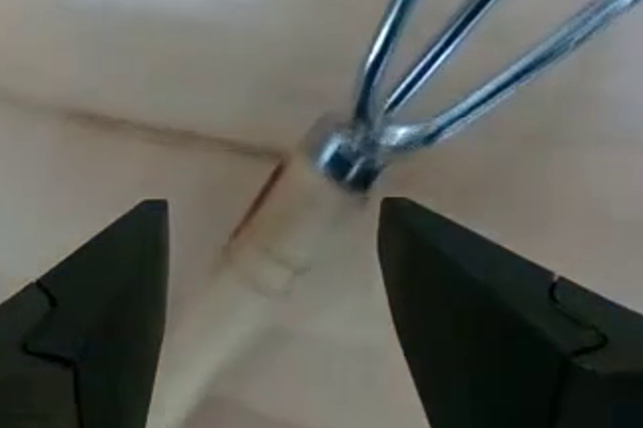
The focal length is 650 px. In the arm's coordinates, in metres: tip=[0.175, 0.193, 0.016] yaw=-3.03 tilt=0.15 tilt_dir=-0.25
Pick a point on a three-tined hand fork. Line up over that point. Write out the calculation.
Three-tined hand fork: pixel (315, 192)
Where the gripper would land: (292, 188)
Offset right in the image ~ 0.005 m
Offset up in the image ~ -0.001 m
Image right, in the arm's axes = (cos(yaw), sin(yaw)) = (cos(-3.03), sin(-3.03)) = (-0.994, -0.111)
Image up, in the arm's axes = (-sin(yaw), cos(yaw)) = (0.111, -0.994)
Move = offset right * image right + offset up * image up = 0.005 * (-0.994, -0.111) + (-0.001) * (0.111, -0.994) = (-0.005, 0.000) m
Target = tip + move = (0.175, 0.193) + (-0.005, 0.000) = (0.170, 0.193) m
Length of the move = sqrt((-0.005)**2 + 0.000**2) = 0.005 m
Already lined up (within 0.02 m)? 0.005 < 0.02, so yes
